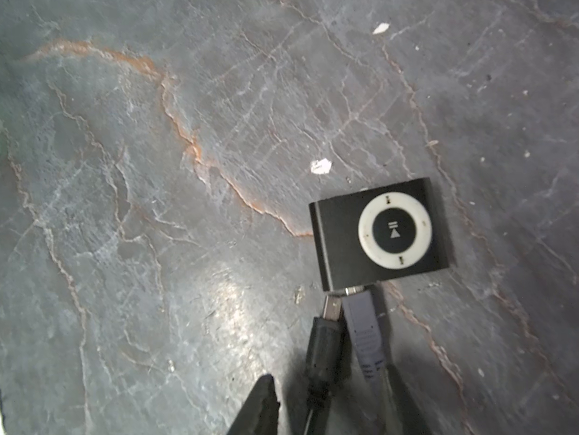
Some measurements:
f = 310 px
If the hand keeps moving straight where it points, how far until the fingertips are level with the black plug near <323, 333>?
~0.014 m
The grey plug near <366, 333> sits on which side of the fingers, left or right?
Right
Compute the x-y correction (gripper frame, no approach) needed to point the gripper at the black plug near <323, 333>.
0.000 m to the right, 0.012 m up
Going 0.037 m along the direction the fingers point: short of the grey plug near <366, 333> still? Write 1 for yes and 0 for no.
0
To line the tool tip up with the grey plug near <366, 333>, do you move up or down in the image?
Up
